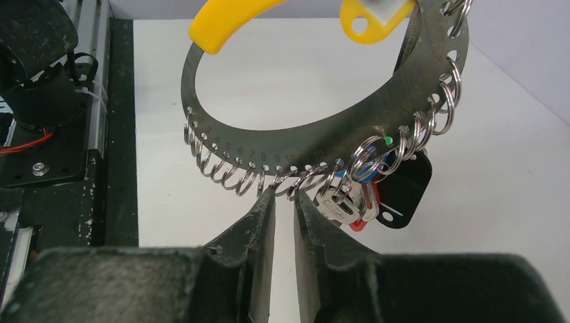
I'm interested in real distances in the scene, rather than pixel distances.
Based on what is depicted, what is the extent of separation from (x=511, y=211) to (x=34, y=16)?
22.04 inches

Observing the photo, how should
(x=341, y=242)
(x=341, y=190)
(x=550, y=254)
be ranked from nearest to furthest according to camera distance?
(x=341, y=242)
(x=341, y=190)
(x=550, y=254)

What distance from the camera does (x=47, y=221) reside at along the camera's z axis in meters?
0.272

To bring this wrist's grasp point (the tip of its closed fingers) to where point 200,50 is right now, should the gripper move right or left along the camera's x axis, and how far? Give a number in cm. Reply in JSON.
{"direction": "left", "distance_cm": 4.0}

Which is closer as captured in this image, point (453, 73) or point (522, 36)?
point (453, 73)

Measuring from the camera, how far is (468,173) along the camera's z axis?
0.401 meters

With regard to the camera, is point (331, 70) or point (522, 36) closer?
point (331, 70)

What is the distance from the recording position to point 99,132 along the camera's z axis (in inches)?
13.66

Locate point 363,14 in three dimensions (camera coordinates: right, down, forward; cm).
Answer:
(2.9, -5.6, 10.8)

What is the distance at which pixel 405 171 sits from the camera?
0.446 ft

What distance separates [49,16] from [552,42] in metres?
0.739

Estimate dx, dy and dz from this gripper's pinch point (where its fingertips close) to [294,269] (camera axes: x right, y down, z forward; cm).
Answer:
(0.9, 8.8, 13.3)

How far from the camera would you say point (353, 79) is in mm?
499

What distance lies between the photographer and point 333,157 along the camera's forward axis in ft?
0.410

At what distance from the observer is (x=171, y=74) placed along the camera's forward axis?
1.420ft

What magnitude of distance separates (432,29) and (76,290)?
12.3 cm

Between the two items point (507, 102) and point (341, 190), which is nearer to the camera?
point (341, 190)

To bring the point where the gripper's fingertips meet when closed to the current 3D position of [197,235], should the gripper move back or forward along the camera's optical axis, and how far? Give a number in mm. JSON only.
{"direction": "forward", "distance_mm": 139}

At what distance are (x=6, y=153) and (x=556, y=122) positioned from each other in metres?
0.807

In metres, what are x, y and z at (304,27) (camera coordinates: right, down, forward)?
(0.035, -0.272, 0.586)

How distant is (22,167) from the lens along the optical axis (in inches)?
11.58

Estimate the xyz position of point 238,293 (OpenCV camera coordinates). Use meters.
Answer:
(-0.008, 0.023, 0.050)

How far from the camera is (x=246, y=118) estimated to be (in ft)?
1.316

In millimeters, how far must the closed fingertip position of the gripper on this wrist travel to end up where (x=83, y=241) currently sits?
228

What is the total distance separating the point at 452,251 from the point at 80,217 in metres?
0.391

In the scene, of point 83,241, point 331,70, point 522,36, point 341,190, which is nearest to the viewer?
point 341,190

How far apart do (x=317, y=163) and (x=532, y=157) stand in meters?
0.481
